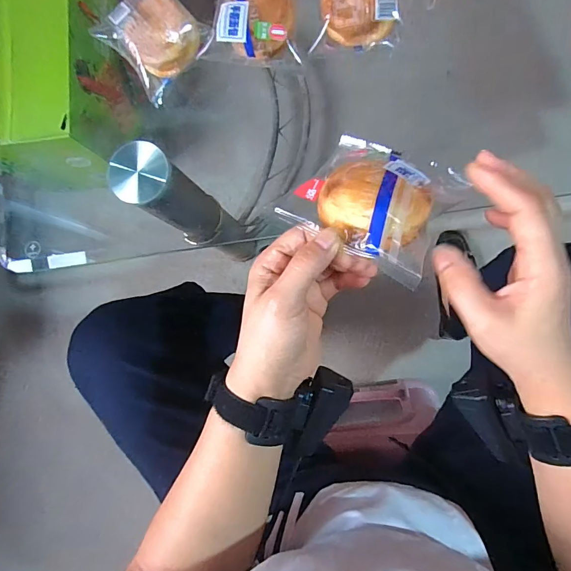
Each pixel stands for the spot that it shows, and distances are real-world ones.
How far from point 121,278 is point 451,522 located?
0.868 metres

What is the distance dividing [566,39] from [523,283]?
3.033 feet

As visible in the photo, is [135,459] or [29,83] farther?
[29,83]

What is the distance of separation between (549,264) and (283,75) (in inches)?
32.37

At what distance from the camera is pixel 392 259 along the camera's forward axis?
242mm

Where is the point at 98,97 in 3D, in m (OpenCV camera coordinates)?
(-0.387, -0.391, 0.830)

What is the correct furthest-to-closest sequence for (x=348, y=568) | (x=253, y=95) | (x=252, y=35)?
(x=253, y=95)
(x=252, y=35)
(x=348, y=568)

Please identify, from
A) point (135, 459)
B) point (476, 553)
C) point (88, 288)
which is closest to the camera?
point (476, 553)

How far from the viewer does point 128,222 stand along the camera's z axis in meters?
1.064

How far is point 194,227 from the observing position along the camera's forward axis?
656 millimetres

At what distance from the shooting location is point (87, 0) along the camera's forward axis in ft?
2.657

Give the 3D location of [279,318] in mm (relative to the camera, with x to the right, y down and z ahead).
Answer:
(-3, 21, 245)

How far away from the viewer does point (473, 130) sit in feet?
2.903

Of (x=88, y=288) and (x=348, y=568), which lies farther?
(x=88, y=288)

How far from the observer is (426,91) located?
0.886 meters

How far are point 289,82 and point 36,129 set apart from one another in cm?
52.5

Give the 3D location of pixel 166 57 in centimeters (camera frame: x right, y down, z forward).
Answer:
(-13.2, -25.5, 44.6)

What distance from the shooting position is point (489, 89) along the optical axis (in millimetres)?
845

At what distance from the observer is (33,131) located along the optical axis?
2.508ft

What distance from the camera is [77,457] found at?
107.6 centimetres

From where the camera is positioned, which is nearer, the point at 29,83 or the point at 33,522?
the point at 29,83

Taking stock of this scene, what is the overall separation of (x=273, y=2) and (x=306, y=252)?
13.00 inches

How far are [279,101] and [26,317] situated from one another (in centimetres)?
81.6
